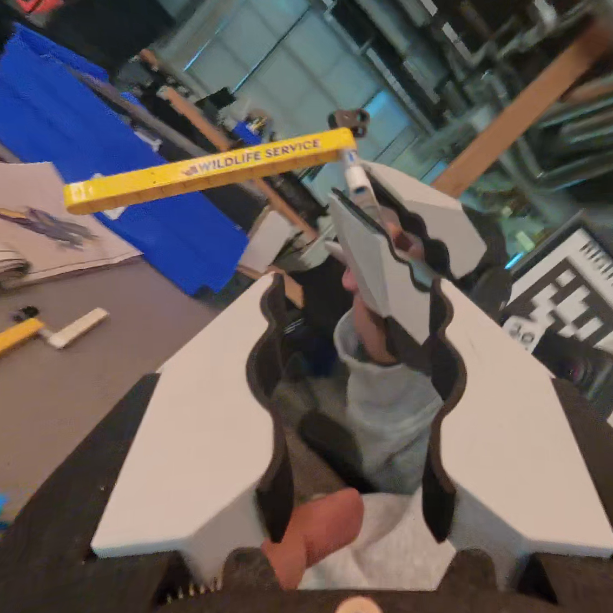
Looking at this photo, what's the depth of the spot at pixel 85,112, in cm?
47.5 cm
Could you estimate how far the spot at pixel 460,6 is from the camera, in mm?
4021 mm
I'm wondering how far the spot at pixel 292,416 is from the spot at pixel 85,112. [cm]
42.0 cm
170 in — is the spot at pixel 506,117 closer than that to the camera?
yes
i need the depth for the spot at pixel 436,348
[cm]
10.4 cm
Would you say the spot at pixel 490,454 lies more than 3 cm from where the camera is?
yes
